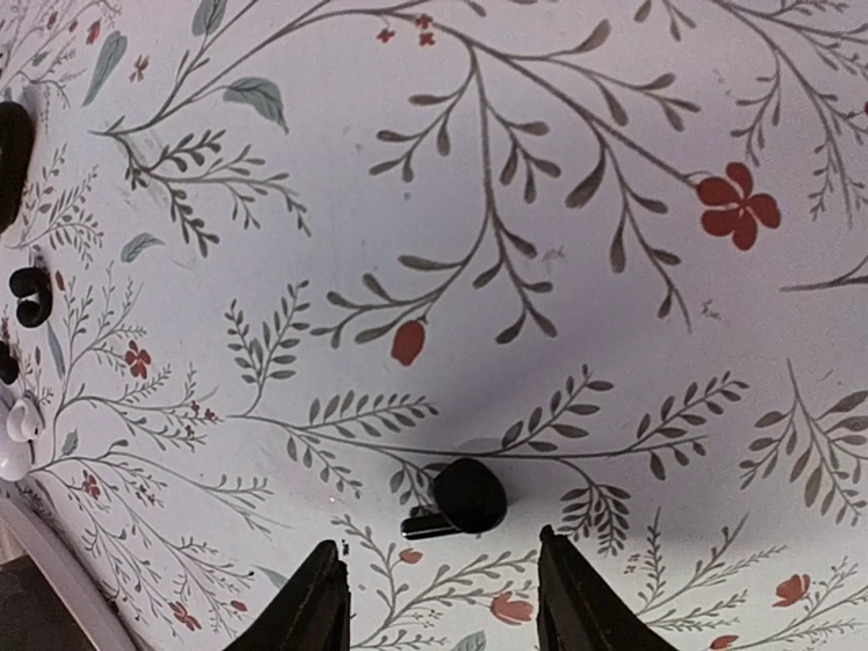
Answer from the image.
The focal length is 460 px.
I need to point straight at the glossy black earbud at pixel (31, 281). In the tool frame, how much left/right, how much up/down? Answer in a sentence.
To center the glossy black earbud at pixel (31, 281) on the tool axis, the gripper moves 17.3 cm to the left and 4.1 cm up.
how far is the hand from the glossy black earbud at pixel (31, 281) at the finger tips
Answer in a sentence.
From the end effector fingertips to the glossy black earbud at pixel (31, 281) it is 19.4 cm.
